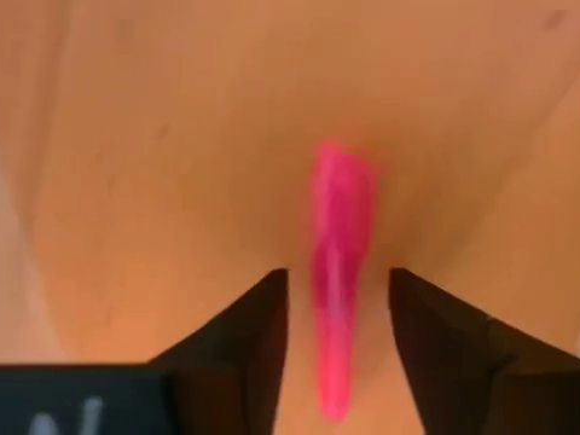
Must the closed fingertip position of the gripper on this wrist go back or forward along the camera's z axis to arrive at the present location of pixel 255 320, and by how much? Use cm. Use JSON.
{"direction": "back", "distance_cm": 3.4}

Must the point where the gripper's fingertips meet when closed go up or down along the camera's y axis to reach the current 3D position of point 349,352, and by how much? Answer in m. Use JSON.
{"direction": "down", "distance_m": 0.022}

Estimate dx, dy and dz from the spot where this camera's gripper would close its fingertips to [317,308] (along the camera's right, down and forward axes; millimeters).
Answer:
(-7, 7, 8)

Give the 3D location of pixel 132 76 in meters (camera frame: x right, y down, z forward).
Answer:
(-0.038, -0.034, 0.097)

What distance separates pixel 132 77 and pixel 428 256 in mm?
90

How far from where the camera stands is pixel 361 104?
94mm

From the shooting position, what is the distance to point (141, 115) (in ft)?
0.328

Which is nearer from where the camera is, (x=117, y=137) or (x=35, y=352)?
(x=117, y=137)

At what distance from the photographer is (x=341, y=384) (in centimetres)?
12.5

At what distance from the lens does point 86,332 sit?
5.06 inches

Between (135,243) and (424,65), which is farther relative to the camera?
(135,243)

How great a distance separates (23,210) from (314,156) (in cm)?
8.3

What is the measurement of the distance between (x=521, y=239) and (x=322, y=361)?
0.226 ft

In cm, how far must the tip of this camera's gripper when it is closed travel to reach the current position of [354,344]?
2.4

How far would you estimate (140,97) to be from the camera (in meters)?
0.098

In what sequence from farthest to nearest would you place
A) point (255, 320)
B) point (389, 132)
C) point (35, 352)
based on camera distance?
point (35, 352)
point (389, 132)
point (255, 320)

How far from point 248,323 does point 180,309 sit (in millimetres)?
56

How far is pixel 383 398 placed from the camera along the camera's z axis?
5.05 inches

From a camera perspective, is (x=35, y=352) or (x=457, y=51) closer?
(x=457, y=51)

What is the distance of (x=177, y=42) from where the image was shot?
9.3 centimetres

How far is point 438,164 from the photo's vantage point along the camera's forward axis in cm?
9.8

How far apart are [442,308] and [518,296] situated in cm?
4.9

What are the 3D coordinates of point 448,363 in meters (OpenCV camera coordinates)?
(0.029, 0.026, 0.069)

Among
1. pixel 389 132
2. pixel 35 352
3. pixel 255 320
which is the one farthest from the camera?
pixel 35 352

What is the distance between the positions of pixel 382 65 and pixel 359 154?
0.021 m

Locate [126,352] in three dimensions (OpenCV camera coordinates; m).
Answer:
(-0.054, 0.044, 0.130)

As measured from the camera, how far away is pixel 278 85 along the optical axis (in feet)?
0.309
